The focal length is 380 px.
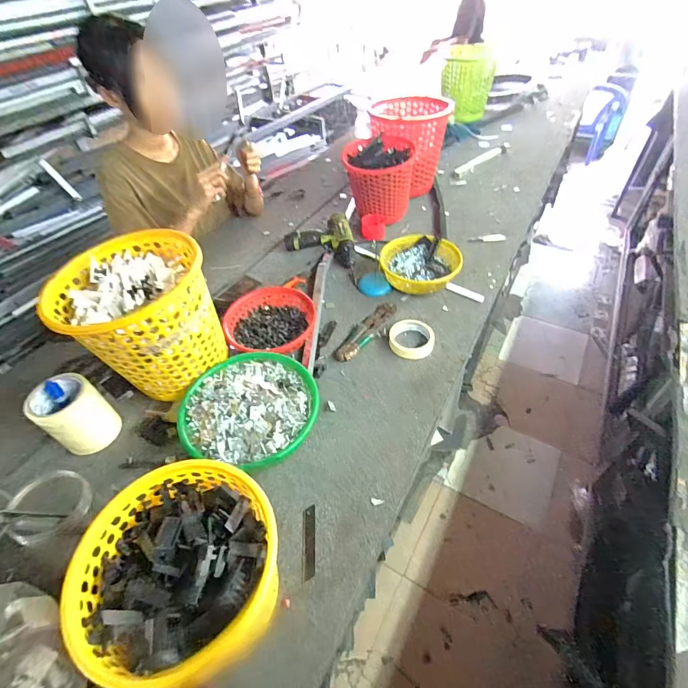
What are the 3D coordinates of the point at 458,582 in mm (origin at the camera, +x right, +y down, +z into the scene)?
(416, 871, 1393)

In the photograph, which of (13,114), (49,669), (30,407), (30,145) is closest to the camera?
(49,669)

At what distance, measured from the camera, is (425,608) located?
1.342 meters

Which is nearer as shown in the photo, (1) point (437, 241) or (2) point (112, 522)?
(2) point (112, 522)

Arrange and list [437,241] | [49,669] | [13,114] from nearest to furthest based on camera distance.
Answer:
[49,669] → [437,241] → [13,114]

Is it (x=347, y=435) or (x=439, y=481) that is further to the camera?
(x=439, y=481)

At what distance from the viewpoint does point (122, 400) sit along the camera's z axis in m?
0.749

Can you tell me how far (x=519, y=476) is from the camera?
5.625 feet

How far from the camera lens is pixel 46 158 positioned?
5.534ft

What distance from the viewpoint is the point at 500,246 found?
3.275 ft

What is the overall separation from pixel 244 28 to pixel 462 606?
267.0 centimetres

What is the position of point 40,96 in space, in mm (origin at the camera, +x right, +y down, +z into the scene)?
(-1129, -919, 1420)

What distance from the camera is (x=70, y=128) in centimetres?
167.0

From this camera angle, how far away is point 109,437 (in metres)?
0.686

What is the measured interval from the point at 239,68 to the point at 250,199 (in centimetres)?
170.1

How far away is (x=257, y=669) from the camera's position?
1.508ft

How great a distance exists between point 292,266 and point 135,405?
505 millimetres

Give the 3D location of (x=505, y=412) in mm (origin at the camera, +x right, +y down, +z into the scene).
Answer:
(800, 342, 1895)

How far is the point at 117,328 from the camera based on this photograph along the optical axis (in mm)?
553

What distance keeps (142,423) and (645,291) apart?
6.617ft

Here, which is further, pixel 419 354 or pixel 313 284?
pixel 313 284

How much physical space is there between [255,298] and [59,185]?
1.535 m

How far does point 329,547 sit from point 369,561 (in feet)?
0.203
